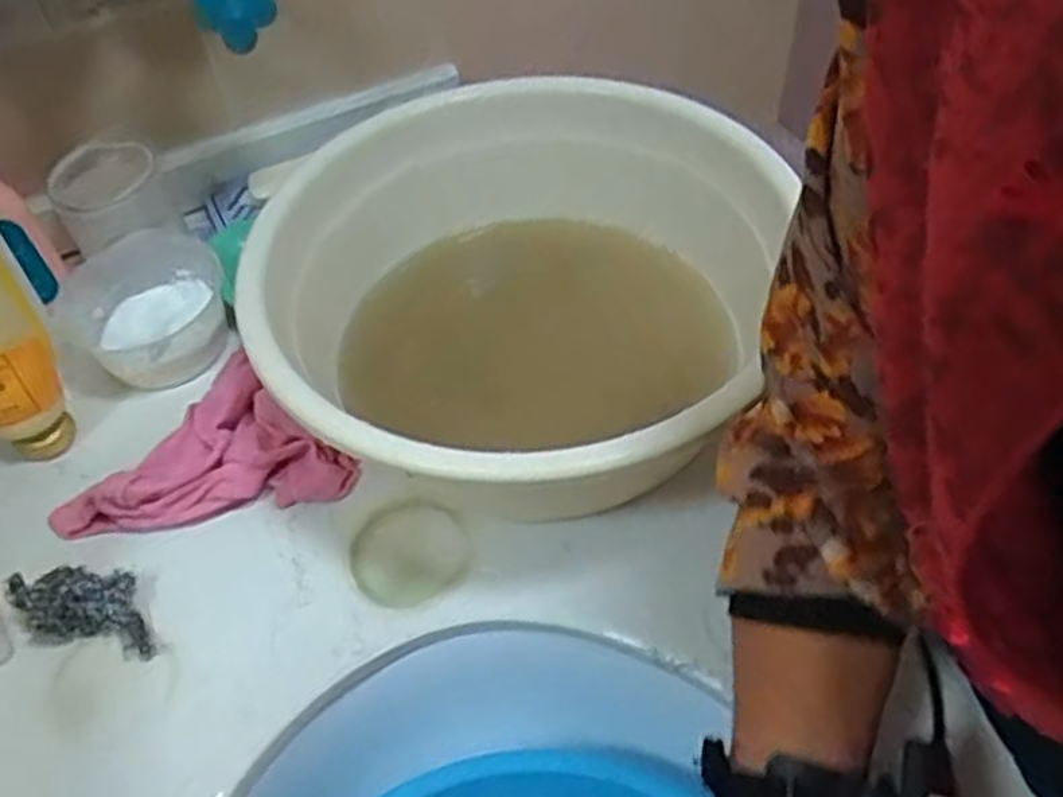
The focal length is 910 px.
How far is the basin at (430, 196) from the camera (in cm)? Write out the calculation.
Endpoints: (236, 292), (768, 292)
Real size ≈ 34.6 cm
Apparent size = 768 − 236 = 532 px
Depth = focal length × real size / apparent size = 910 × 34.6 / 532 = 59.2 cm
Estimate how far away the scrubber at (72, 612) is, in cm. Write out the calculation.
Endpoints: (6, 596), (146, 619)
Real size ≈ 8.3 cm
Apparent size = √((146 − 6)² + (619 − 596)²) = 142 px
Depth = focal length × real size / apparent size = 910 × 8.3 / 142 = 53.2 cm
